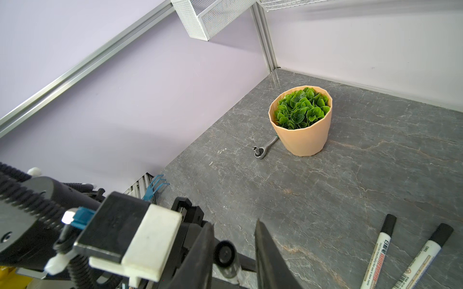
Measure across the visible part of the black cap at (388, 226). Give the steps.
Real span ~ 3.2 cm
Edge pixels: (386, 233), (392, 215)
Span in the image = sqrt((392 - 386)**2 + (233 - 215)**2) = 19 px
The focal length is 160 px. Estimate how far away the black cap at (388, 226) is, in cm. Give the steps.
Distance = focal length * real span / span in the image = 160 * 3.2 / 19 = 26.9 cm
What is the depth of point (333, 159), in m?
0.390
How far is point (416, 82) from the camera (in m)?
0.385
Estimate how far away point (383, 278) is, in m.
0.253
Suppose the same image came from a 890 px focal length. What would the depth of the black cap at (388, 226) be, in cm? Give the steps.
Distance = focal length * real span / span in the image = 890 * 3.2 / 19 = 149.9 cm
